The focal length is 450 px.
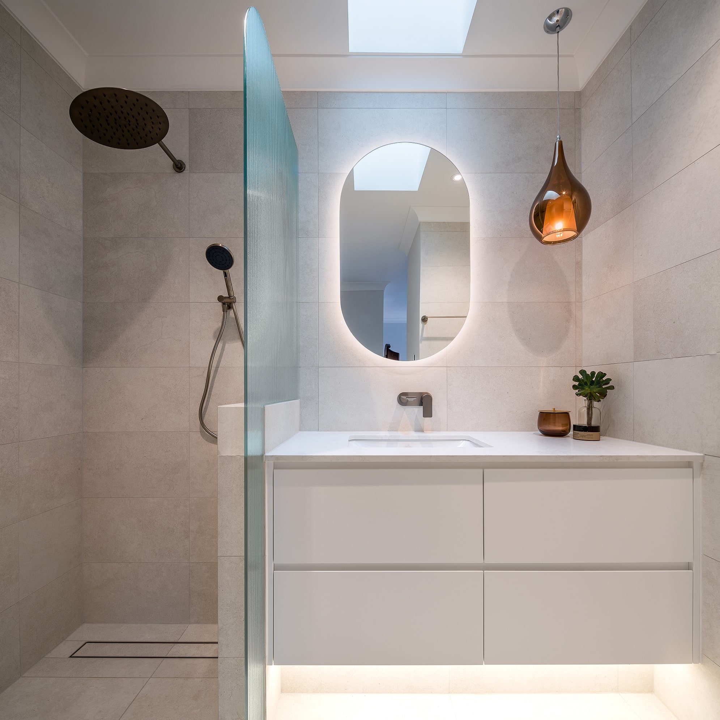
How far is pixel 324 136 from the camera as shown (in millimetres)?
1915

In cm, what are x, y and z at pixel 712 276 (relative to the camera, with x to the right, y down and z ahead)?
(95, -23, 122)

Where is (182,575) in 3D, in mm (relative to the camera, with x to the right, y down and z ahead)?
(-745, 906, 1897)

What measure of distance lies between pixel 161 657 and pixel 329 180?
1980 mm

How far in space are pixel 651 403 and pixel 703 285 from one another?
40cm

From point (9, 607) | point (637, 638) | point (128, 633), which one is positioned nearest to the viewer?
point (637, 638)

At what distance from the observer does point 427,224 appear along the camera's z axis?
1916mm

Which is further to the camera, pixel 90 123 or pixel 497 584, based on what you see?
pixel 90 123

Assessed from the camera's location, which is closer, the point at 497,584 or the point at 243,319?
the point at 497,584

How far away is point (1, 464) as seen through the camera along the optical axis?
150 centimetres

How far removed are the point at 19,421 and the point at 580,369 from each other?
2.13m

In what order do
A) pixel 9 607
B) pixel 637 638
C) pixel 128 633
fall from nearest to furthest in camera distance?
1. pixel 637 638
2. pixel 9 607
3. pixel 128 633

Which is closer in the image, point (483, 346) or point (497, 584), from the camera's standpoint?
point (497, 584)

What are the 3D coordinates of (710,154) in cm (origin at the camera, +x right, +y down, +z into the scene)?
(95, -56, 123)

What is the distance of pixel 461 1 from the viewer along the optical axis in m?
1.81

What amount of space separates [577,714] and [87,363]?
2216mm

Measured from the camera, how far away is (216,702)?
1468mm

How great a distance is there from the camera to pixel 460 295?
190 centimetres

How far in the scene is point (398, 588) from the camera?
1.27 m

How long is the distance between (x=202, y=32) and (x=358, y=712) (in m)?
2.52

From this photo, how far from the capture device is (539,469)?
1288 mm

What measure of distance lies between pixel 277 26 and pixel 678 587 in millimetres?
2315

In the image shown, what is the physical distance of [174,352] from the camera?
193 centimetres
